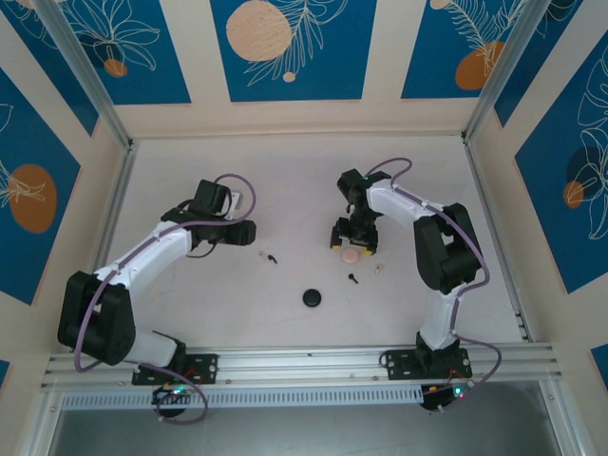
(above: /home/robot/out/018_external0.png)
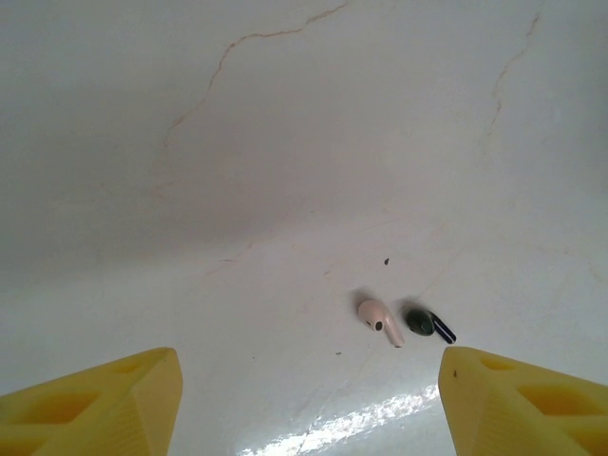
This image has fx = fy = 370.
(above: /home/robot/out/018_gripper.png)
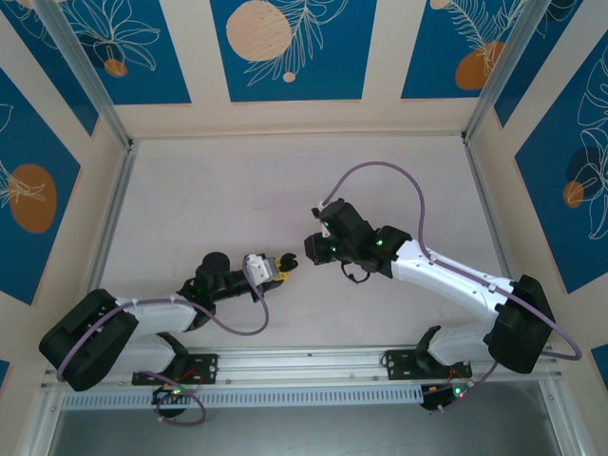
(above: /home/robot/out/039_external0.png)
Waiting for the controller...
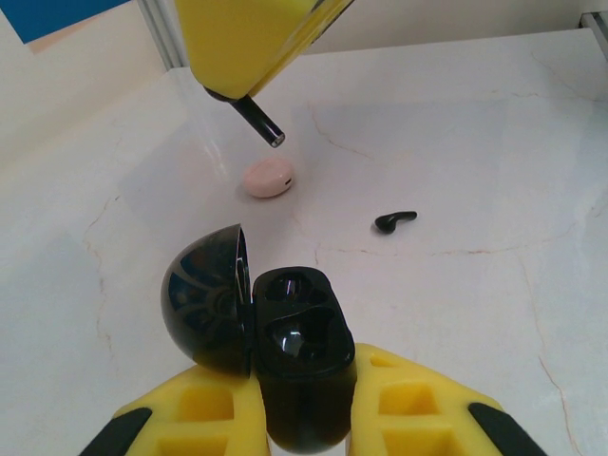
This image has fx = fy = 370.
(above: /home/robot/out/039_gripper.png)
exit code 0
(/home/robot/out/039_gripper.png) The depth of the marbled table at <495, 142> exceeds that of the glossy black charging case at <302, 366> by 10.6 in.
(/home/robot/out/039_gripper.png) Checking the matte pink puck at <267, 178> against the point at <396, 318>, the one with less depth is the point at <396, 318>.
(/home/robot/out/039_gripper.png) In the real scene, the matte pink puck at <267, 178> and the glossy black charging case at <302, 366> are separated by 11.0 in, point to point.
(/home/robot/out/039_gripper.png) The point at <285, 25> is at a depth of 3.1 in.
